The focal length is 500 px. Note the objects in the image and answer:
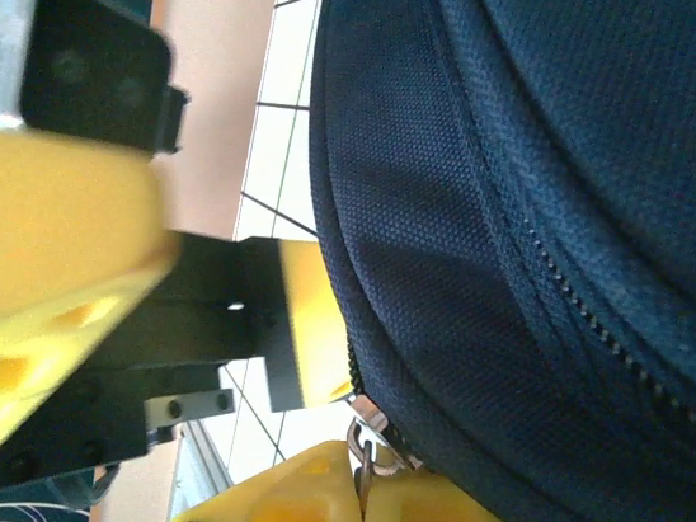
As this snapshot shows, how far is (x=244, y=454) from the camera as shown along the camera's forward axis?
51.9 centimetres

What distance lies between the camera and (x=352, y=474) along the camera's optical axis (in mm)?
75

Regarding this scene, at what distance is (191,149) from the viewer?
0.601 metres

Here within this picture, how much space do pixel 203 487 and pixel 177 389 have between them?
528mm

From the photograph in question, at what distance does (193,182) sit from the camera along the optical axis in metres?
0.612

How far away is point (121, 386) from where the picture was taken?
0.132 m

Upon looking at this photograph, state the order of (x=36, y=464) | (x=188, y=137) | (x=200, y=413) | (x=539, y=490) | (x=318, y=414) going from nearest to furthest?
(x=539, y=490) → (x=36, y=464) → (x=200, y=413) → (x=318, y=414) → (x=188, y=137)

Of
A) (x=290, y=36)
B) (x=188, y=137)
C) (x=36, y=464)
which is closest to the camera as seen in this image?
(x=36, y=464)

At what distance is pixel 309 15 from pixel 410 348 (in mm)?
464

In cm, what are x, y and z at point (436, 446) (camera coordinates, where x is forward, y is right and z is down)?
(6.7, 1.2, 2.5)

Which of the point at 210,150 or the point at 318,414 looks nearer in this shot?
the point at 318,414

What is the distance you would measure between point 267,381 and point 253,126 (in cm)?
44.8

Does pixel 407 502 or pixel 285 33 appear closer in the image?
pixel 407 502

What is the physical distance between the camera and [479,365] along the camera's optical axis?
67mm

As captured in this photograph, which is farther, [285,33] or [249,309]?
[285,33]

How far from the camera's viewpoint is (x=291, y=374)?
0.540ft

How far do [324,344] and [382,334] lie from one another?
84 millimetres

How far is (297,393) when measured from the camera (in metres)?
0.162

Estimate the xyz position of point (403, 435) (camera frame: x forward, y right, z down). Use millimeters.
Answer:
(72, 8, 26)

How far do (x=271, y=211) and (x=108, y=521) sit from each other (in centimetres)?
55.0

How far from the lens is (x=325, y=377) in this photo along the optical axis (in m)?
0.157

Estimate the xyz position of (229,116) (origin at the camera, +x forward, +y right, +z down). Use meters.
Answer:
(0.608, -0.142, -0.173)
